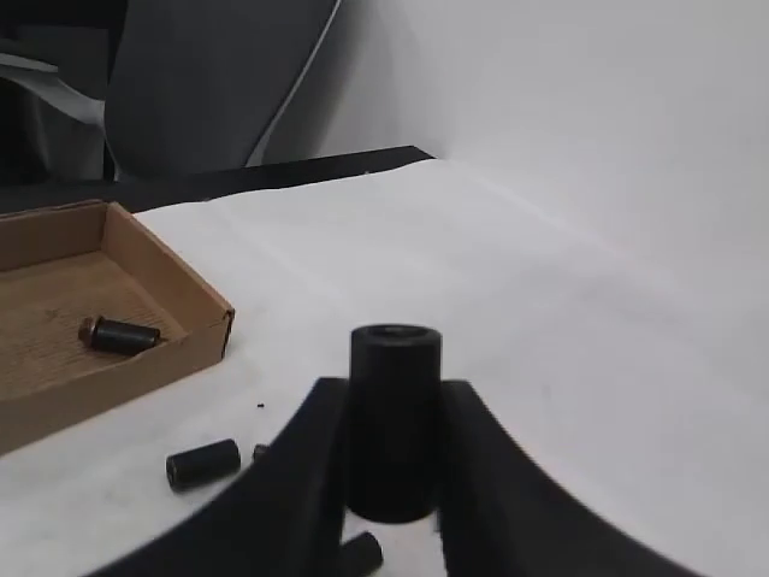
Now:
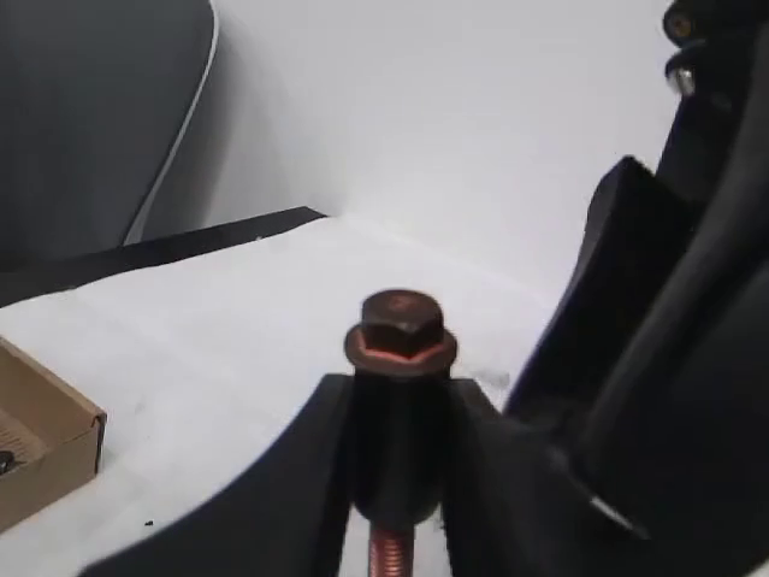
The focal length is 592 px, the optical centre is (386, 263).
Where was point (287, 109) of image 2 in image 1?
[409, 47]
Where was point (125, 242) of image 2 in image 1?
[248, 164]
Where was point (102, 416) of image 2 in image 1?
[232, 312]
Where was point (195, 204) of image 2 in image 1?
[311, 136]
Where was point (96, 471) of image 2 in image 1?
[223, 356]
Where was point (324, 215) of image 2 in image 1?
[430, 156]
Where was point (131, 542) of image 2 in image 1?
[247, 417]
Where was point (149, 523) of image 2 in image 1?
[261, 405]
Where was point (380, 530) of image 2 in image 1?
moved
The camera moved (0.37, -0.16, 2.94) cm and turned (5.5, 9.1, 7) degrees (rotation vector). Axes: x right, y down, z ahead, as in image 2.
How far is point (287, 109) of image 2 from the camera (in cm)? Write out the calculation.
In image 1: (409, 47)
Lens distortion: small
Without the rotation = (409, 47) rotated by (-5.5, -9.1, -7) degrees = (293, 112)
Disparity in x = 293 - 287 = 6 px, too small to triangulate
Depth by eye ≈ 83.3 cm
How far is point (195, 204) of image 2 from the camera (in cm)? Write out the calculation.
In image 1: (311, 136)
Lens distortion: small
Without the rotation = (311, 136) rotated by (-5.5, -9.1, -7) degrees = (203, 207)
Disparity in x = 203 - 195 = 8 px, too small to triangulate
Depth by eye ≈ 99.6 cm
